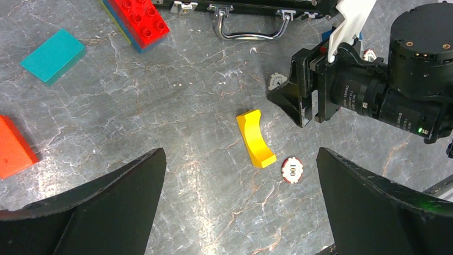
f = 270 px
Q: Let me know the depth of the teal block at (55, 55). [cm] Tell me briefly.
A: The depth of the teal block at (55, 55) is 24.7 cm.
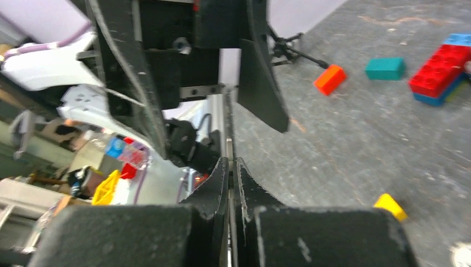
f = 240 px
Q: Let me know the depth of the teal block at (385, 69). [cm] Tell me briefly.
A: The depth of the teal block at (385, 69) is 36.9 cm.
